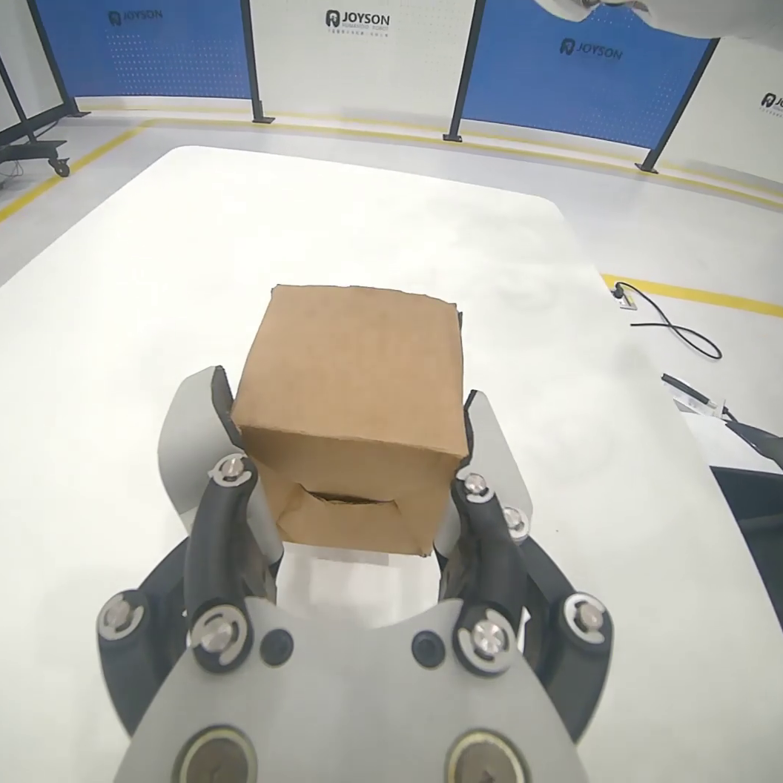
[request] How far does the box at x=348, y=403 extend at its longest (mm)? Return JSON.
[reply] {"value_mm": 103}
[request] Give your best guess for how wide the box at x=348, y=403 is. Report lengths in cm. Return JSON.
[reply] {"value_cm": 6.4}
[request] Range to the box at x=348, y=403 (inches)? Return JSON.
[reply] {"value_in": 4.0}
